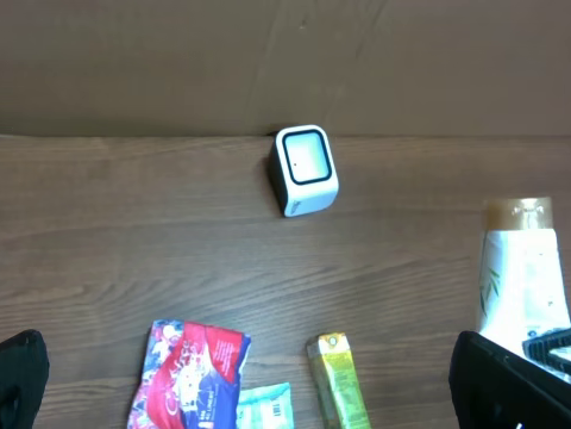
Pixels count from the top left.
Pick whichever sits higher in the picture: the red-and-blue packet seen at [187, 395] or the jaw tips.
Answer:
the jaw tips
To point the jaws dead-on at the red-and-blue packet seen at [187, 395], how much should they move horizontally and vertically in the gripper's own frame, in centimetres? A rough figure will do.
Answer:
6 cm to the left and 30 cm down
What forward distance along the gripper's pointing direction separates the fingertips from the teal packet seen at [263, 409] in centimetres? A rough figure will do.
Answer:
26 cm
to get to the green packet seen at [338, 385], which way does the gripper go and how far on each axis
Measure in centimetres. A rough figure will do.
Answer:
12 cm to the right, 33 cm down and 27 cm forward
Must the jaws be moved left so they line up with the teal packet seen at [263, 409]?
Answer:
nope
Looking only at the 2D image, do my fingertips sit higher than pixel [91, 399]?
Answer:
yep
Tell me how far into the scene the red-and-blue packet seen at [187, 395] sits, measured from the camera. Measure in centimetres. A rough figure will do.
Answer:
43 cm
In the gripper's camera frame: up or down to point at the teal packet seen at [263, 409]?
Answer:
down
